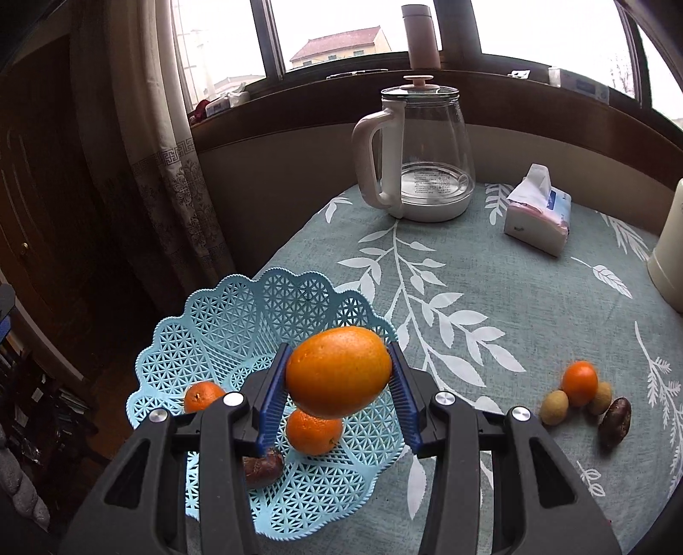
depth from camera for point (144, 167)
No need to be exact.
The z-distance from the camera to point (144, 167) is 27 in.
Could you estimate how far point (281, 196) is from the camera? No need to be exact.
The z-distance from the camera to point (281, 196) is 29 in.
Find the depth of point (421, 225). No need to be exact.
The camera sees point (421, 225) at a depth of 14 in.
Point (192, 157) vs point (161, 346): is the first one nearer the camera? Write 1 for yes and 0 for no.
0
In this picture, how far from the camera is point (398, 281)? No need to be exact.
Measured from the camera, point (398, 281) is 11 in away.
Estimate the distance from the camera to point (544, 187). No need to be exact.
Point (544, 187) appears at a camera distance of 11 in.
Estimate the true distance between point (421, 225) and point (144, 167). No need to be exact.
The straight-line distance between point (421, 225) and point (144, 167) is 38 in.
